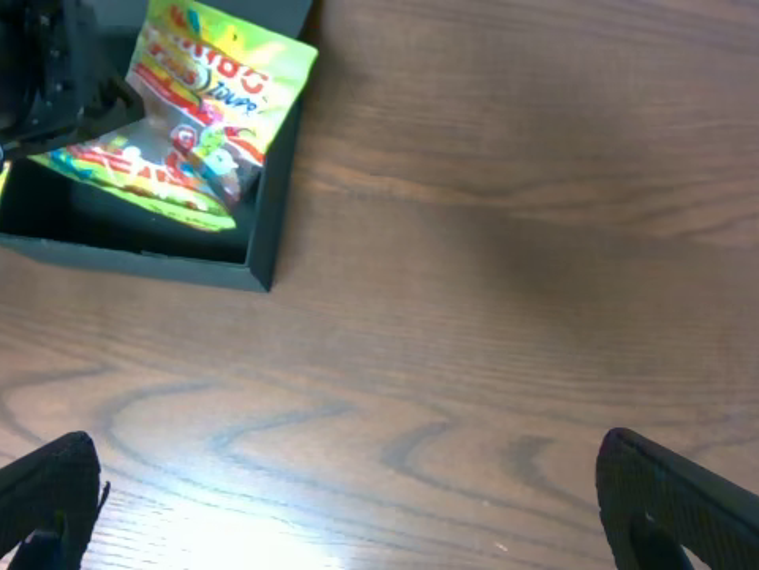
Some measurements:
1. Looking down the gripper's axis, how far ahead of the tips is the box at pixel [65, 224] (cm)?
Close to 36.1 centimeters.
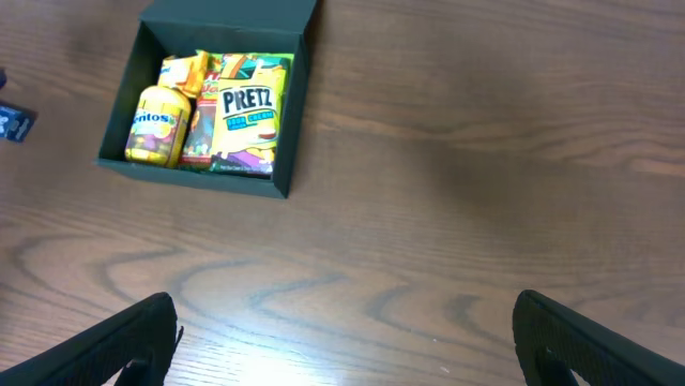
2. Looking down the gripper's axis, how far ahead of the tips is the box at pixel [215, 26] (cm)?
Close to 37.3 centimeters.
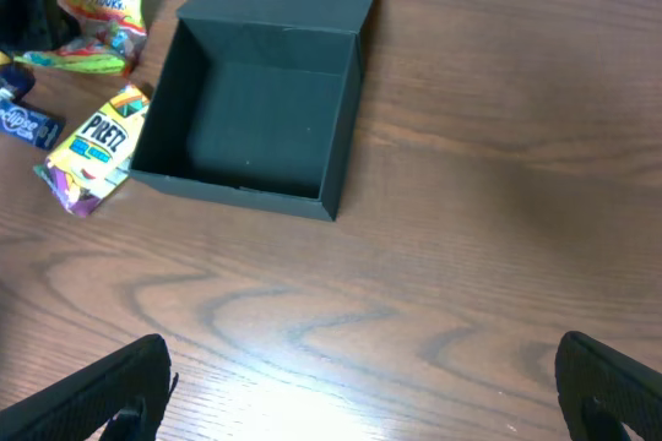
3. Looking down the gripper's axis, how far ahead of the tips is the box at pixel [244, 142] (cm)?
Close to 38.8 centimeters.
